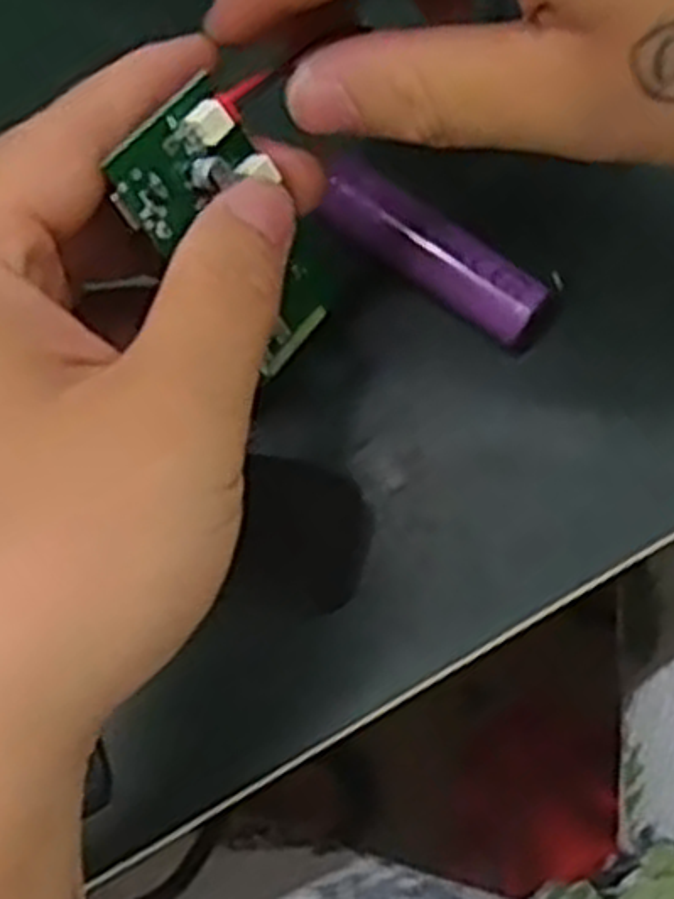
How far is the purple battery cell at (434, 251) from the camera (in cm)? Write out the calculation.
Opposite edges: (326, 172), (537, 320)
Physical size ≈ 6.5 cm
Apparent size = sqrt((537 - 326)^2 + (320 - 172)^2) = 258 px
Focal length ≈ 1180 px
Distance from the camera = focal length * physical size / apparent size = 1180 * 6.5 / 258 = 29.7 cm
